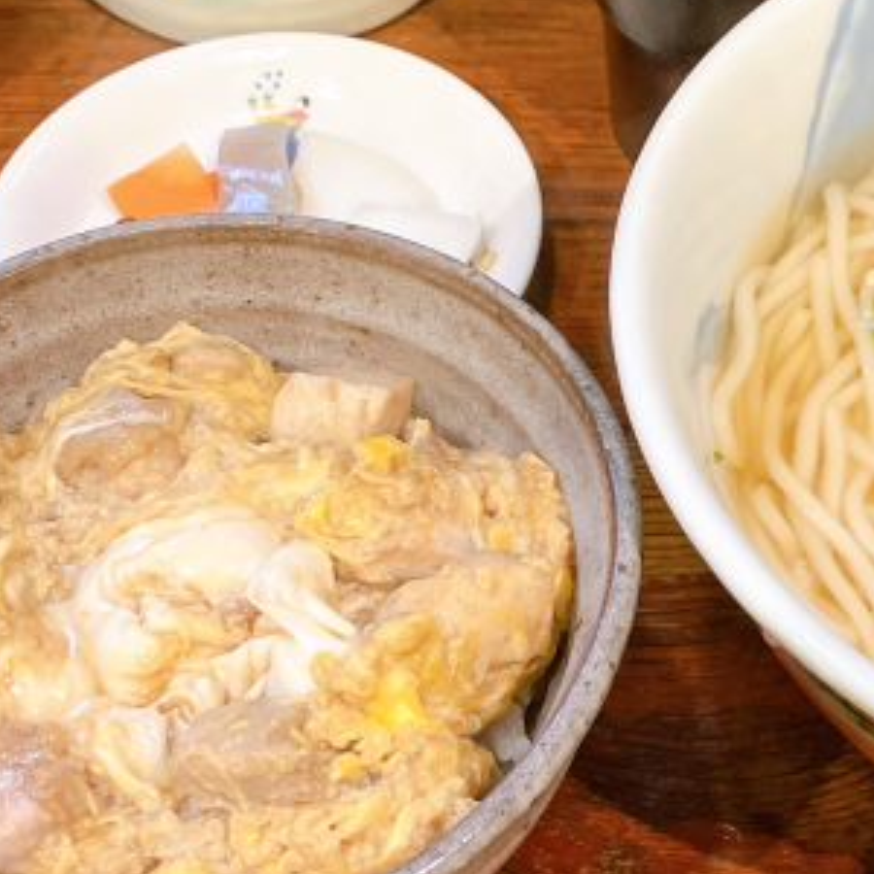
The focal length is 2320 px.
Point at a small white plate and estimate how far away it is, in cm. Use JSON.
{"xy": [289, 97], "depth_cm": 48.9}
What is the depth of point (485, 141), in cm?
47.8
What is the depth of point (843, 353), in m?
0.416
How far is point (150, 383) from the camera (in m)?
0.395
